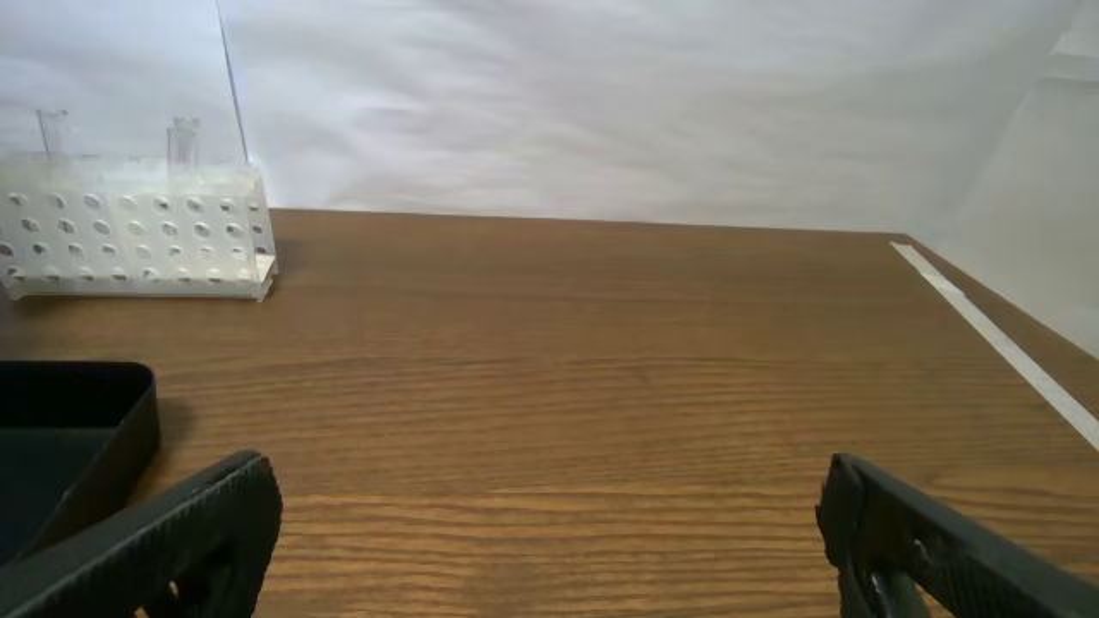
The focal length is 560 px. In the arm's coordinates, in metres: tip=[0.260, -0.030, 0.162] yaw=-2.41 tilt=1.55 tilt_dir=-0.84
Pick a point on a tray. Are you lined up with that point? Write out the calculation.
Tray: pixel (78, 428)
Going straight down, the gripper lands: below the image
Gap right in the image ~ -0.256 m
Gap up in the image ~ 0.168 m
Image right, in the arm's axes = (cos(yaw), sin(yaw)) = (cos(-2.41), sin(-2.41)) = (-0.744, -0.668)
Image up, in the arm's axes = (-sin(yaw), cos(yaw)) = (0.668, -0.744)
Move = gap right * image right + gap up * image up = -0.256 * (-0.744, -0.668) + 0.168 * (0.668, -0.744) = (0.303, 0.046) m
Target = tip + move = (0.260, -0.030) + (0.303, 0.046) = (0.563, 0.016) m
Distance to move = sqrt(0.303**2 + 0.046**2) = 0.306 m
Lined up (within 0.02 m)? 0.306 >= 0.02, so no
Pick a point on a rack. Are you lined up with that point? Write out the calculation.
Rack: pixel (139, 241)
Going straight down, the gripper lands: below the image
Gap right in the image ~ -0.300 m
Gap up in the image ~ 0.312 m
Image right, in the arm's axes = (cos(yaw), sin(yaw)) = (cos(-2.41), sin(-2.41)) = (-0.744, -0.668)
Image up, in the arm's axes = (-sin(yaw), cos(yaw)) = (0.668, -0.744)
Move = gap right * image right + gap up * image up = -0.300 * (-0.744, -0.668) + 0.312 * (0.668, -0.744) = (0.432, -0.032) m
Target = tip + move = (0.260, -0.030) + (0.432, -0.032) = (0.692, -0.062) m
Distance to move = sqrt(0.432**2 + (-0.032)**2) = 0.433 m
Lined up (within 0.02 m)? 0.433 >= 0.02, so no
